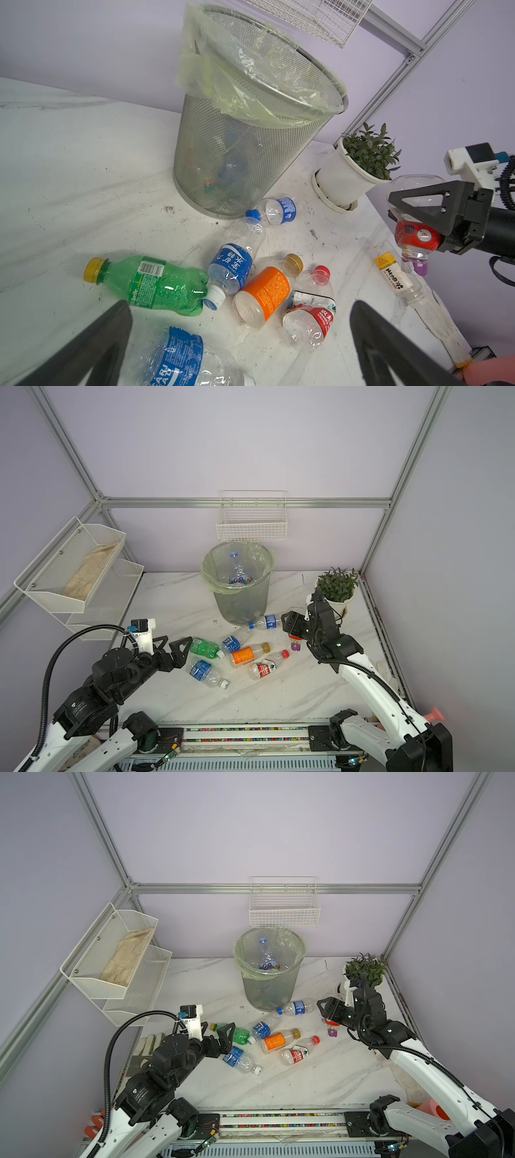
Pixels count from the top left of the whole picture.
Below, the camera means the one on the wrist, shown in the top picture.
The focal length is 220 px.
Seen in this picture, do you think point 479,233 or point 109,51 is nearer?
point 479,233

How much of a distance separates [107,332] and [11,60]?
2.143 feet

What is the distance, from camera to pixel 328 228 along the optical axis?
61.2cm

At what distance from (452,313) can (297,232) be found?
1.767ft

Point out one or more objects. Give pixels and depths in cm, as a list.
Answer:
- red label [415, 235]: 33.0 cm

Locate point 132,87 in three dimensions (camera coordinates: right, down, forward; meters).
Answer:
(-0.322, -0.255, 0.534)

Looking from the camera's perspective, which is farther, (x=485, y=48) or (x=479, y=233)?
(x=485, y=48)

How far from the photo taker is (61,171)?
0.360 m

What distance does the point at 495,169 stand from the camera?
12.48 inches

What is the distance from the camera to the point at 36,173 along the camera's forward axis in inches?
13.38

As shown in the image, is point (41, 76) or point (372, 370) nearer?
point (372, 370)

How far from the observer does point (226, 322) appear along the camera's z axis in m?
0.349

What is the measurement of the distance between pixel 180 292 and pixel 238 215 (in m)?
0.204

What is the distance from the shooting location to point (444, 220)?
0.999ft

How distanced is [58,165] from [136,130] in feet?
0.576

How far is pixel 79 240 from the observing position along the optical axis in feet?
1.034

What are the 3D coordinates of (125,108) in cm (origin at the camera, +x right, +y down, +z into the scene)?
(-33.3, -19.9, 52.0)

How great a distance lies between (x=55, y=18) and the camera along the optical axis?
395 mm
